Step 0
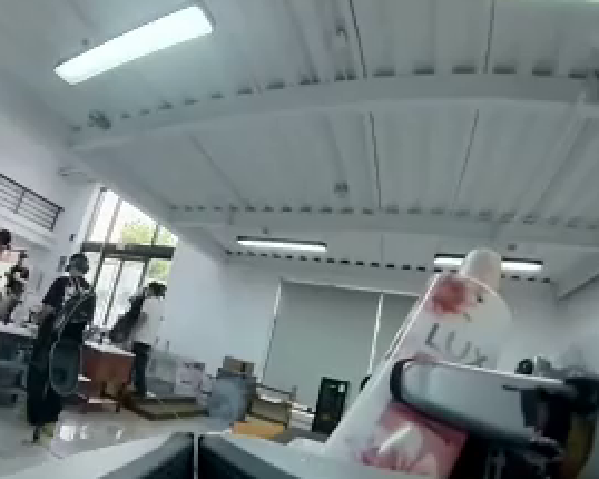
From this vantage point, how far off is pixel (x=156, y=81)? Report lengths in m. About 2.30 m from the camera.
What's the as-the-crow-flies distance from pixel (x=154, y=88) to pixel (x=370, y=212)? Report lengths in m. Around 2.60 m.
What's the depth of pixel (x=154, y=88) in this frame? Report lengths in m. Close to 2.36 m.
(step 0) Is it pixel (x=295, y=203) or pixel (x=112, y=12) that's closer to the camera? Pixel (x=112, y=12) is closest.
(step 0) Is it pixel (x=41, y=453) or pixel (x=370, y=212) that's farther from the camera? Pixel (x=370, y=212) is farther.
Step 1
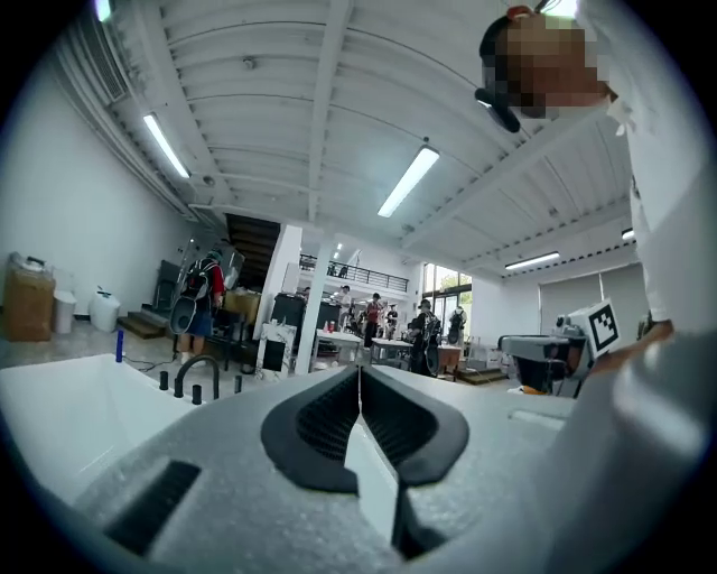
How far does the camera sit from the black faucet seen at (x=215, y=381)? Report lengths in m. The camera is 0.53 m from the black faucet seen at (x=215, y=381).
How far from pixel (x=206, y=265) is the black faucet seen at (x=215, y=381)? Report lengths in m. Just about 1.99 m.
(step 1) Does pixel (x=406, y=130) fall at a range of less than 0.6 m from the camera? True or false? false
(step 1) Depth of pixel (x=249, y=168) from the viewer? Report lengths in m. Roughly 1.99 m from the viewpoint.
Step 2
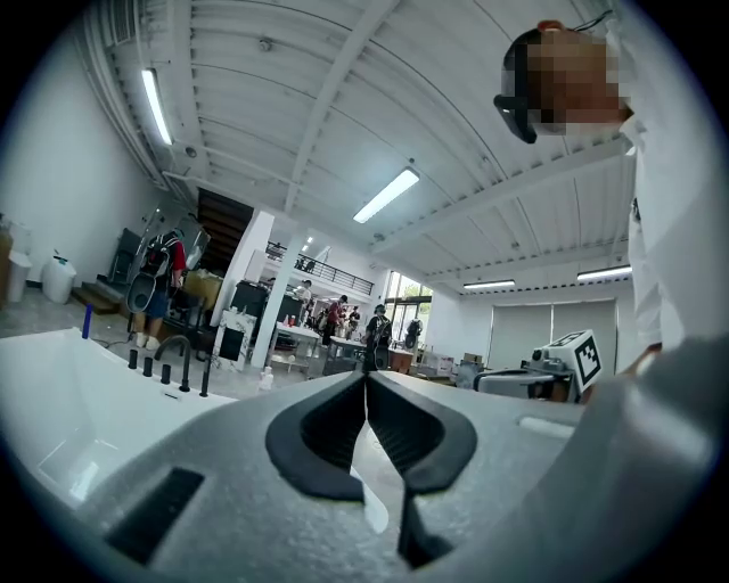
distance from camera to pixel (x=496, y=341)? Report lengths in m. It's about 4.02 m away.
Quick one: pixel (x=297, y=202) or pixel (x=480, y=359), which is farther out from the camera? It's pixel (x=480, y=359).
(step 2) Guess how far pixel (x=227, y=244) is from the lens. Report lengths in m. Approximately 3.44 m.
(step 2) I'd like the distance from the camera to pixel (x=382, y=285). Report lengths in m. I'd estimate 5.42 m.
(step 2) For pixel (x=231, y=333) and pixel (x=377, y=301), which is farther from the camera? Pixel (x=377, y=301) is deeper.
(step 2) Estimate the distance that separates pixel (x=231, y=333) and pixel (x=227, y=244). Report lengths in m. Somewhere around 2.65 m.
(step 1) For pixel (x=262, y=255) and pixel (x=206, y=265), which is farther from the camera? Pixel (x=262, y=255) is the more distant one.
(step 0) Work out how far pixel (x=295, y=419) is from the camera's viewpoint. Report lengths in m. It's 4.79 m away.
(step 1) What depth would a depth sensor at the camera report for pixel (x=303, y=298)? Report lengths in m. It's 3.18 m away.
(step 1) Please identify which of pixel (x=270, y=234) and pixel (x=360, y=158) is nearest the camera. Pretty sure it's pixel (x=360, y=158).
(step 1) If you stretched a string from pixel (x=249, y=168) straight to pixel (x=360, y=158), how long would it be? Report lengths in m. approx 1.68 m
